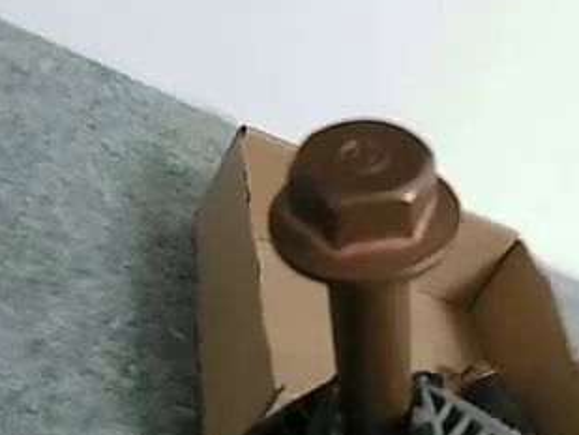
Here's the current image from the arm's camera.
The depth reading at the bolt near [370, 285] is 9 cm.
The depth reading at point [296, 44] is 44 cm.
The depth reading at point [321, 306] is 37 cm.
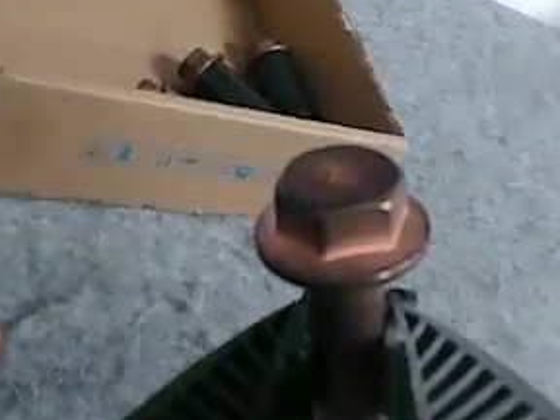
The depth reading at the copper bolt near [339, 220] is 11 cm.
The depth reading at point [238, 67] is 38 cm.
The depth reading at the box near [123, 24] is 36 cm.
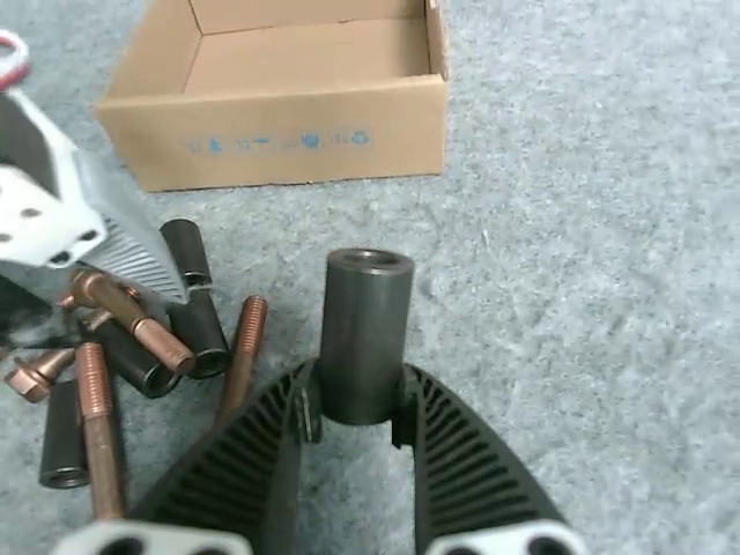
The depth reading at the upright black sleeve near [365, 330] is 11 cm.
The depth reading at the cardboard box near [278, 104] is 21 cm.
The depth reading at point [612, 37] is 30 cm.
